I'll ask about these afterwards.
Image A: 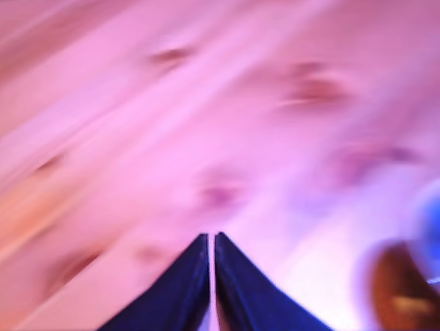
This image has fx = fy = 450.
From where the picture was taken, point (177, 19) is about 16 inches away.
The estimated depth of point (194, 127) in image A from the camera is 14 inches.
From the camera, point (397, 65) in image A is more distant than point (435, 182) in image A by 2 inches.
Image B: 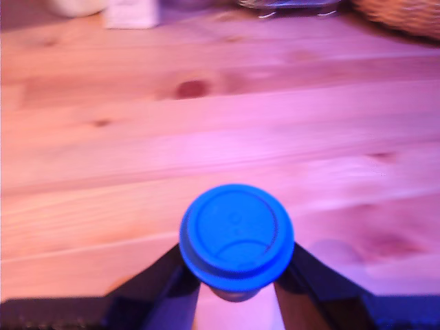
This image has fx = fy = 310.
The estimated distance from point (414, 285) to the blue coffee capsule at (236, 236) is 7 inches.
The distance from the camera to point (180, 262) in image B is 4 inches.
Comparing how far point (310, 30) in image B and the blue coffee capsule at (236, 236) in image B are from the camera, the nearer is the blue coffee capsule at (236, 236) in image B.
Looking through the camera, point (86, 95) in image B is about 11 inches away.
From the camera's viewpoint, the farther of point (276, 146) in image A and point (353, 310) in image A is point (276, 146) in image A.
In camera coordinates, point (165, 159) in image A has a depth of 14 inches.
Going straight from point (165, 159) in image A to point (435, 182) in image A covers 8 inches.
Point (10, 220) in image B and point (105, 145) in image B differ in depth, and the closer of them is point (10, 220) in image B.
